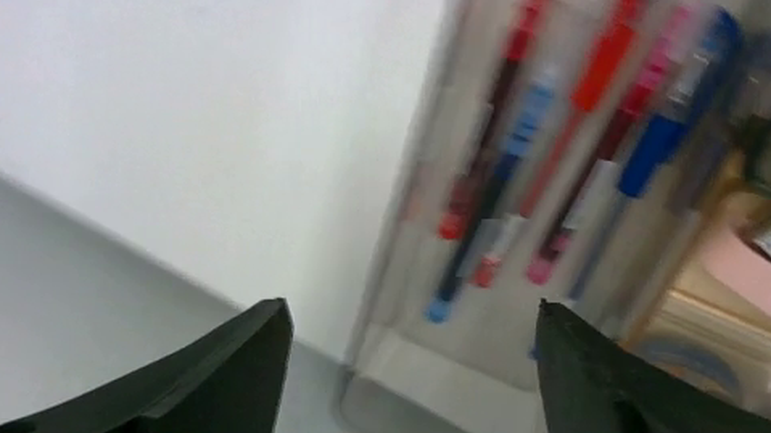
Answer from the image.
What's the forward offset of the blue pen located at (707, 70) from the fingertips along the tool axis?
8.5 cm
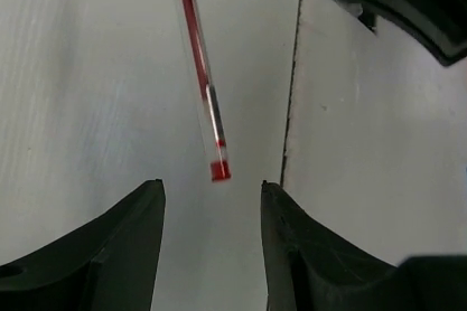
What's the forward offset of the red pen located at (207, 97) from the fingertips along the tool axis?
4.5 cm
